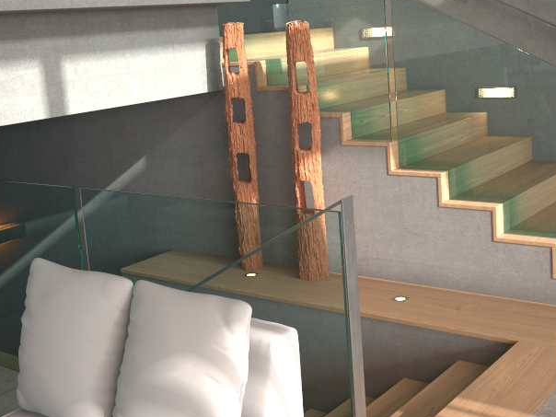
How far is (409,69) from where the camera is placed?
4.76 meters

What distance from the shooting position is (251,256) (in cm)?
295

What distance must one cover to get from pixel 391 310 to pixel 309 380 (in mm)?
1721

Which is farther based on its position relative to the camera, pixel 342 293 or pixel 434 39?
pixel 434 39

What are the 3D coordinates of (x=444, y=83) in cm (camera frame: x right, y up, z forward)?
(95, 72, 465)

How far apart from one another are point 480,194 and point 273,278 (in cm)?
214

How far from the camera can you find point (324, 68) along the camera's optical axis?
5.11 metres

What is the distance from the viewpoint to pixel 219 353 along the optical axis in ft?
7.19

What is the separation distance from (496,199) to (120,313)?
109 inches

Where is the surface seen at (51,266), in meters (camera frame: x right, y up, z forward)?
(-0.75, -0.19, 2.69)

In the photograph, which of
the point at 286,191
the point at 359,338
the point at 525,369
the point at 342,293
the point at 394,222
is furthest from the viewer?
the point at 286,191

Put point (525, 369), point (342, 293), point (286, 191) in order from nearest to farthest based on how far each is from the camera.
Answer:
point (342, 293)
point (525, 369)
point (286, 191)

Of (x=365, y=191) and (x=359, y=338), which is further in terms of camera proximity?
(x=365, y=191)

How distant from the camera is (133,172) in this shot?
629cm

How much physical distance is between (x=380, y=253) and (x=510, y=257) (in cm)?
83

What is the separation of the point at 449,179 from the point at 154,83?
1.89 m

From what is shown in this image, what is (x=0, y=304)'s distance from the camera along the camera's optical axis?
4.06m

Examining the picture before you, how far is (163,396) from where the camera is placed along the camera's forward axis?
225cm

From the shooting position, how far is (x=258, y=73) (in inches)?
210

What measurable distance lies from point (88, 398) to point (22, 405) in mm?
362

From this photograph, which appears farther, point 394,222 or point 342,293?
point 394,222

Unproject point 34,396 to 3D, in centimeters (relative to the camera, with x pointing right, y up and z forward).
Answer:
(-78, -60, 263)

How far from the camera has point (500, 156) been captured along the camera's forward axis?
4545 mm
